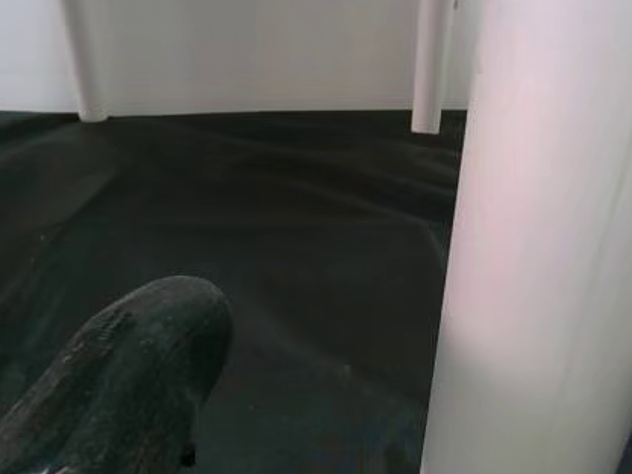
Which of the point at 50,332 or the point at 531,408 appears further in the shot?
the point at 50,332

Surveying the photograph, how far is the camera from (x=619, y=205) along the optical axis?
65mm

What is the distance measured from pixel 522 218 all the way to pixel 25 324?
0.252 metres

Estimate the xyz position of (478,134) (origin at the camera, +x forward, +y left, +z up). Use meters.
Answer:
(0.075, -0.020, 0.013)

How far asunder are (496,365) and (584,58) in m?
0.039

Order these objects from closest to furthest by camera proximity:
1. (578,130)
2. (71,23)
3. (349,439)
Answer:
1. (578,130)
2. (349,439)
3. (71,23)

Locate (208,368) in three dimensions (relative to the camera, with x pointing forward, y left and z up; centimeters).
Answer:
(8.7, 1.5, -1.8)

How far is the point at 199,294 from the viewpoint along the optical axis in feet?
0.291

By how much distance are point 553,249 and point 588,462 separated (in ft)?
0.104

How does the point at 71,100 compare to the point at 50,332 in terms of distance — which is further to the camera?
the point at 71,100

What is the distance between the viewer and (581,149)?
0.214 ft

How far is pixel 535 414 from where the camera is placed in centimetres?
7.7

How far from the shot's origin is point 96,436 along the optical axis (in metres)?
0.063

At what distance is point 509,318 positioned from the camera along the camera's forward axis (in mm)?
75

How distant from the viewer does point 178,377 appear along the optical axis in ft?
0.251

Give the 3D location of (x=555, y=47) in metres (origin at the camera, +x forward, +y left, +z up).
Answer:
(0.064, -0.026, 0.020)

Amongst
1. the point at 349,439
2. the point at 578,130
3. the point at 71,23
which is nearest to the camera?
the point at 578,130

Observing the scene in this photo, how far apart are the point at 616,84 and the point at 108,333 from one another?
0.209ft

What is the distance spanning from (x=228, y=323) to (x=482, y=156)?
0.152 ft

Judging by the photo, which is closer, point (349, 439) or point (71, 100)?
point (349, 439)

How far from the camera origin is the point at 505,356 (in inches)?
3.02

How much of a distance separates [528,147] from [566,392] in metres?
0.031

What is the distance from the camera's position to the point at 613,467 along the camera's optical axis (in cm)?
8.4
